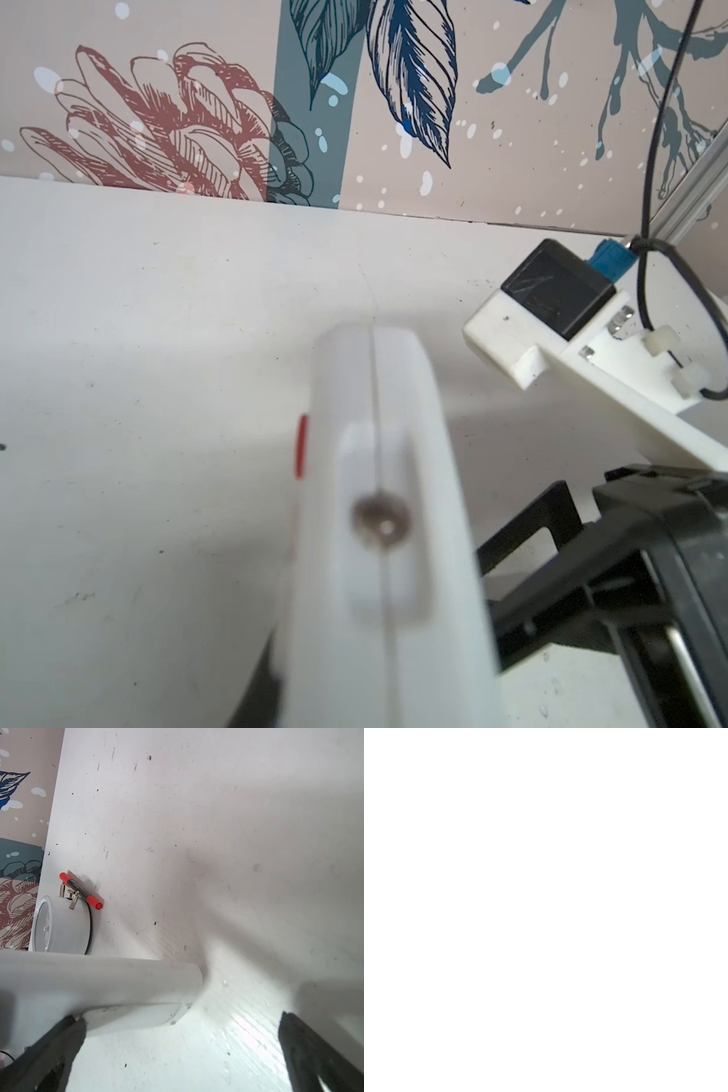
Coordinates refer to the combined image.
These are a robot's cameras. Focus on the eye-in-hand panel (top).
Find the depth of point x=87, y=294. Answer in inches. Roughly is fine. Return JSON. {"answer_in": 11}
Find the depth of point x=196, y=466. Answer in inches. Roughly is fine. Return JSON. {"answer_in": 9}
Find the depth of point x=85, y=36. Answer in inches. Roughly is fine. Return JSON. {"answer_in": 13}
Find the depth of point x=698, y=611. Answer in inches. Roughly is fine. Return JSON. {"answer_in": 3}
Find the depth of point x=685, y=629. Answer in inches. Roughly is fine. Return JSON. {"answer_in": 3}
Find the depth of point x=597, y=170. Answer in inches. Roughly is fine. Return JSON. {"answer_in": 23}
